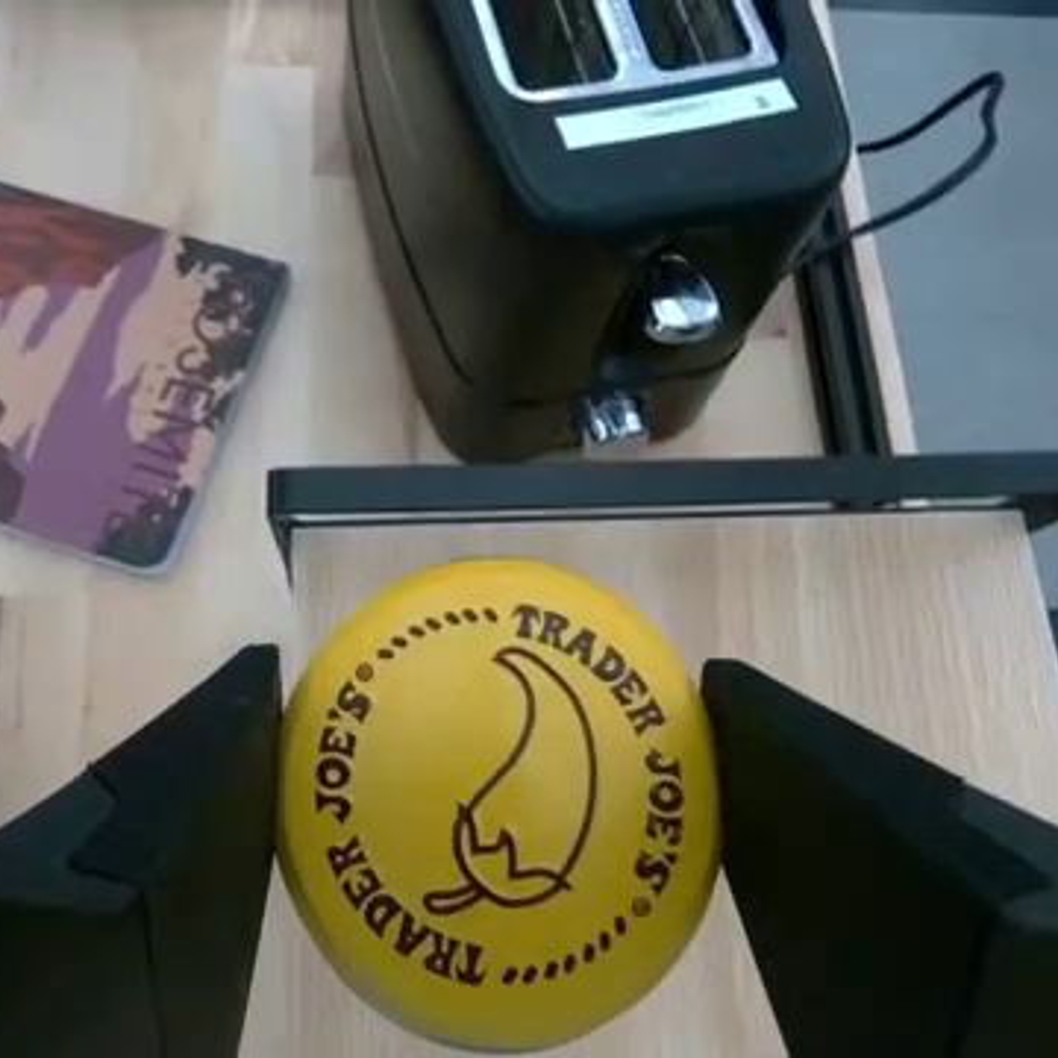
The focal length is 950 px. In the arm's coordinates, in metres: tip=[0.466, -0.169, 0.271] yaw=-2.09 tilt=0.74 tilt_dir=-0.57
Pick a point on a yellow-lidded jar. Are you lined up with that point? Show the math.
Yellow-lidded jar: at (498, 786)
Where the gripper would land if lowered vertically: (500, 697)
Error right in the image ~ -0.002 m
Error up in the image ~ -0.011 m
Image right, in the arm's axes = (cos(yaw), sin(yaw)) = (cos(-2.09), sin(-2.09)) = (-0.496, -0.868)
Image up, in the arm's axes = (-sin(yaw), cos(yaw)) = (0.868, -0.496)
Move = error right * image right + error up * image up = -0.002 * (-0.496, -0.868) + (-0.011) * (0.868, -0.496) = (-0.009, 0.007) m
New position = tip + move = (0.466, -0.169) + (-0.009, 0.007) = (0.457, -0.162) m
Distance to move = sqrt((-0.009)**2 + 0.007**2) = 0.011 m
Lined up (within 0.02 m)? 0.011 < 0.02, so yes
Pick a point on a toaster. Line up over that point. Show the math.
Toaster: at (595, 177)
Where the gripper would land if lowered vertically: (500, 697)
Error right in the image ~ 0.047 m
Error up in the image ~ 0.172 m
Image right, in the arm's axes = (cos(yaw), sin(yaw)) = (cos(-2.09), sin(-2.09)) = (-0.496, -0.868)
Image up, in the arm's axes = (-sin(yaw), cos(yaw)) = (0.868, -0.496)
Move = error right * image right + error up * image up = 0.047 * (-0.496, -0.868) + 0.172 * (0.868, -0.496) = (0.126, -0.126) m
New position = tip + move = (0.466, -0.169) + (0.126, -0.126) = (0.592, -0.295) m
Distance to move = sqrt(0.126**2 + (-0.126)**2) = 0.178 m
Lined up before moving (within 0.02 m)? 0.178 >= 0.02, so no
